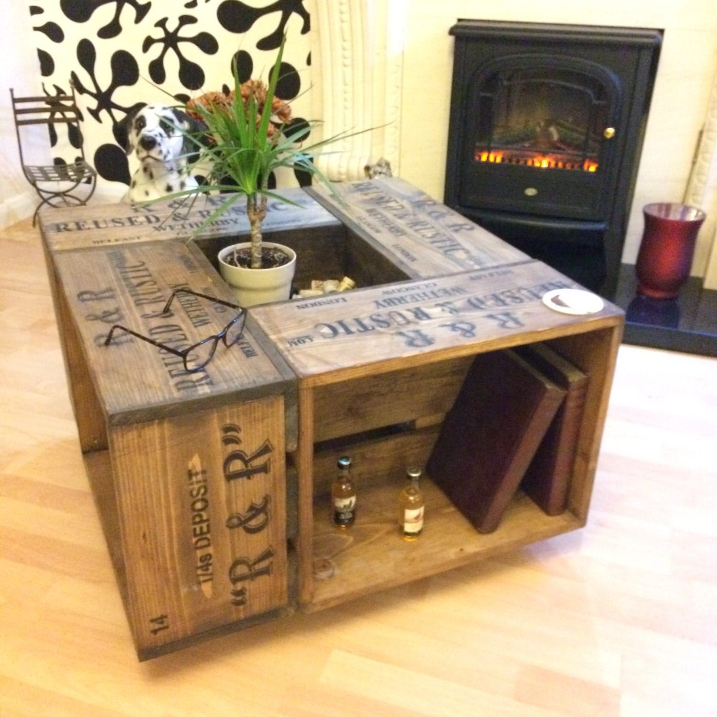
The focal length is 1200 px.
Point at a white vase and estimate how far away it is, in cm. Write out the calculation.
Location: (258, 277)
Endpoints: (220, 272), (290, 280)
Apparent span = sqrt((290 - 220)^2 + (280 - 272)^2) = 70 px
Actual span: about 11.4 cm
Depth = focal length * actual span / apparent span = 1200 * 11.4 / 70 = 195.4 cm
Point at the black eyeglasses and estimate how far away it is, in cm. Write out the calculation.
Location: (202, 346)
Endpoints: (104, 343), (242, 331)
Apparent span = sqrt((242 - 104)^2 + (343 - 331)^2) = 139 px
Actual span: about 19.2 cm
Depth = focal length * actual span / apparent span = 1200 * 19.2 / 139 = 165.8 cm
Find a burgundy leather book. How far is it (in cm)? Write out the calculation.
Location: (493, 435)
Endpoints: (464, 514), (520, 358)
Apparent span = sqrt((520 - 464)^2 + (514 - 358)^2) = 166 px
Actual span: about 26.8 cm
Depth = focal length * actual span / apparent span = 1200 * 26.8 / 166 = 193.7 cm
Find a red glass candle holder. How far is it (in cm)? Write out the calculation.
Location: (667, 248)
Endpoints: (654, 298), (678, 203)
Apparent span = sqrt((678 - 654)^2 + (298 - 203)^2) = 98 px
Actual span: about 22.4 cm
Depth = focal length * actual span / apparent span = 1200 * 22.4 / 98 = 274.3 cm
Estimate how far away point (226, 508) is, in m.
1.66
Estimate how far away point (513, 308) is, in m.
1.81
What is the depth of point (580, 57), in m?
2.72
